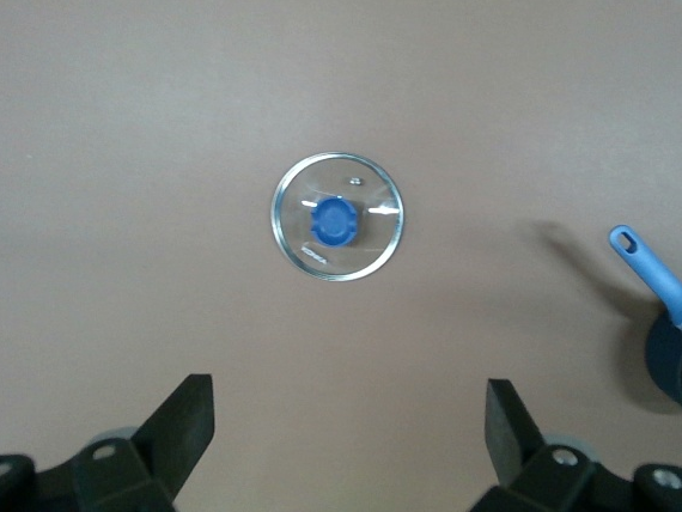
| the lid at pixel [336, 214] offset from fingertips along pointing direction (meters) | 0.407 |
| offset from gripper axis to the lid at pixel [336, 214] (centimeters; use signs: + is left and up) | (4.2, 4.5) |
